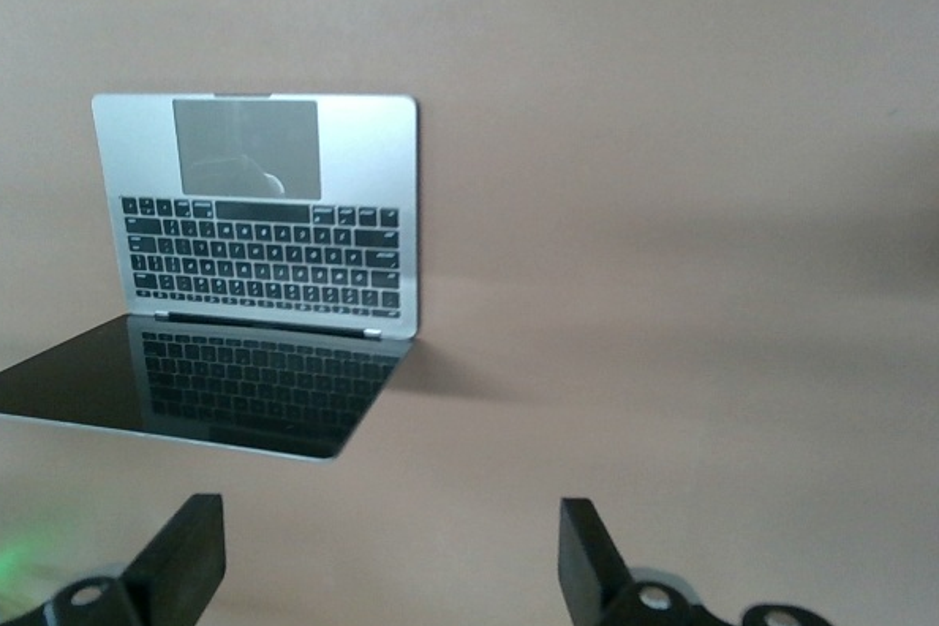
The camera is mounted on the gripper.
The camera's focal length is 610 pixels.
Question: Relative to where the hand is now, is the laptop located at (252, 272) left or right?
(A) left
(B) right
Answer: A

Question: How far in the gripper's pointing direction does the laptop located at (252, 272) lie beyond the fingertips?
(A) 55 inches
(B) 30 inches
(C) 16 inches
(D) 101 inches
Answer: C

